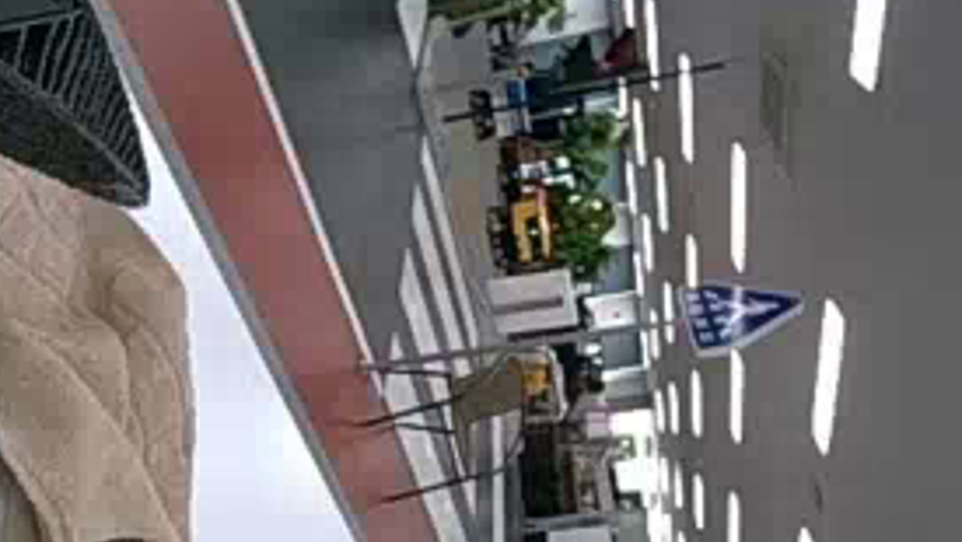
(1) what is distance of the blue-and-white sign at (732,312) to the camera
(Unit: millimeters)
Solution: I'd say 3285 millimeters.
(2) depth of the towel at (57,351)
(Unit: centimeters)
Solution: The depth is 34.5 centimeters.
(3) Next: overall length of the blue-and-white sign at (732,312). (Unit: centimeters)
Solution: 46.4 centimeters end to end.
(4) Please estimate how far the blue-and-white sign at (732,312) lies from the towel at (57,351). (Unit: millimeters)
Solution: They're about 3290 millimeters apart.
